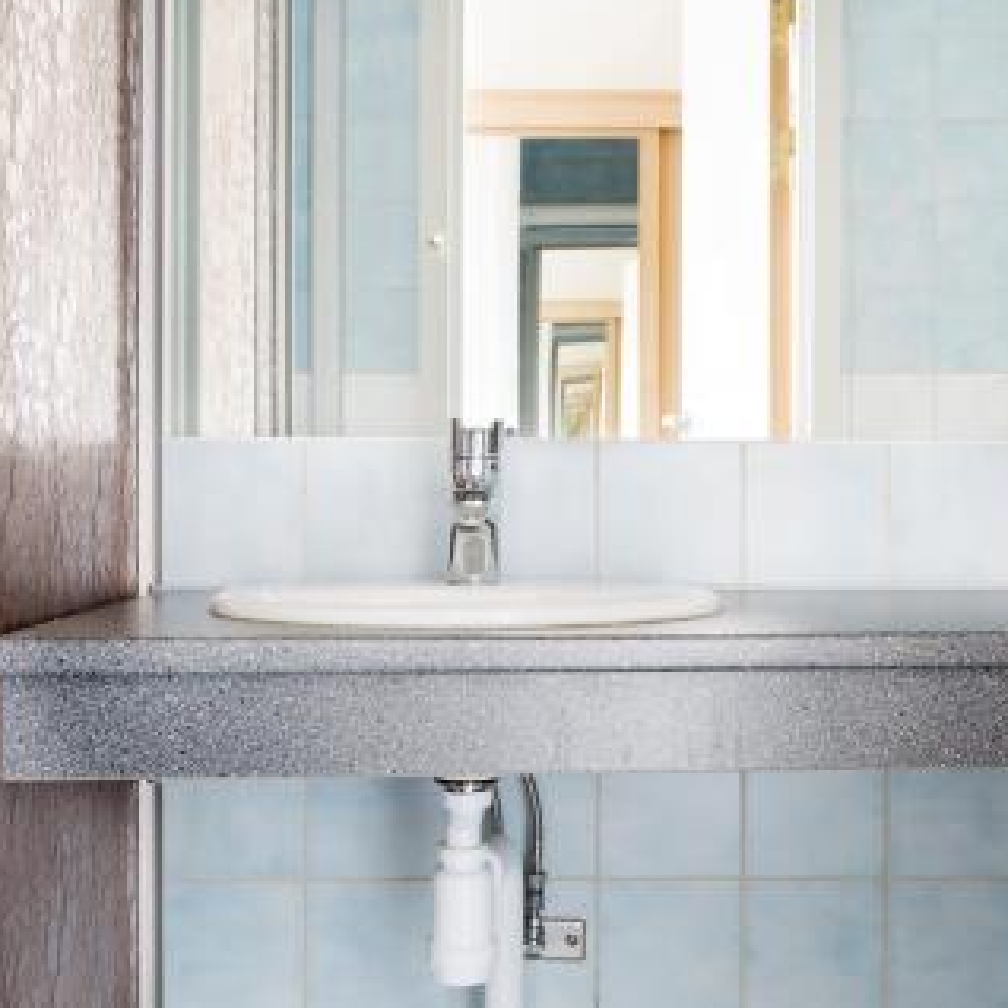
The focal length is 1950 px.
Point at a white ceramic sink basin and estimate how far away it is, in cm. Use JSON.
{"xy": [467, 603], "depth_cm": 195.5}
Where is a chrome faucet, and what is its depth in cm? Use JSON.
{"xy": [473, 505], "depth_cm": 212.1}
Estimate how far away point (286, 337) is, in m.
2.292
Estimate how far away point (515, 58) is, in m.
2.262
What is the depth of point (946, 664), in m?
1.753
